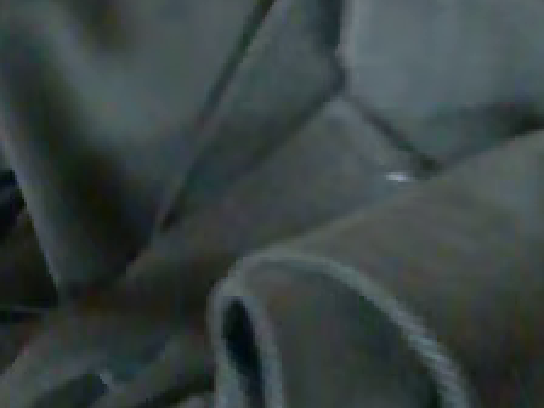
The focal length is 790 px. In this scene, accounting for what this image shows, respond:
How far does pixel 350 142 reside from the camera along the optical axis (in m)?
0.132

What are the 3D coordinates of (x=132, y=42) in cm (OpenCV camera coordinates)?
(-2.8, -3.2, 15.4)

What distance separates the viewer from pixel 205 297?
134 mm

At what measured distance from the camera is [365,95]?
129mm

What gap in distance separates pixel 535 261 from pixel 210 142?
6.6cm

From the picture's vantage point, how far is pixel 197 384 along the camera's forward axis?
0.397ft

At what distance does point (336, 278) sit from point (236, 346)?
0.054 feet

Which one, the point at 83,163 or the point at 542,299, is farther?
the point at 83,163

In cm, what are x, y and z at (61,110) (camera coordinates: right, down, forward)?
(-4.3, -1.9, 15.7)

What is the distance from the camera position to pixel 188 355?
0.126 metres

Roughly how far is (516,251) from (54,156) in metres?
0.094

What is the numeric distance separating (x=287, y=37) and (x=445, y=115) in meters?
0.030

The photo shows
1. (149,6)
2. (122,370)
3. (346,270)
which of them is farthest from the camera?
(149,6)

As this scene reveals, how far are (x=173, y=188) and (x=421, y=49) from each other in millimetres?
55

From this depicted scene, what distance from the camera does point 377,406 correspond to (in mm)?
96

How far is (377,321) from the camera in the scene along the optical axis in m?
0.096

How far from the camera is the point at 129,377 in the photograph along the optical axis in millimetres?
131

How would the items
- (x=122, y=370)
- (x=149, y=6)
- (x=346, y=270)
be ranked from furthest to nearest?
(x=149, y=6)
(x=122, y=370)
(x=346, y=270)

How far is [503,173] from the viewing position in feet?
0.354

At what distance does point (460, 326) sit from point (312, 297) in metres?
0.017

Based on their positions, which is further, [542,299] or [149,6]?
[149,6]

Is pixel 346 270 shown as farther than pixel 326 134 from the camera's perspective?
No

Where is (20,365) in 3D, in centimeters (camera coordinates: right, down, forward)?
(-4.6, 2.9, 13.8)
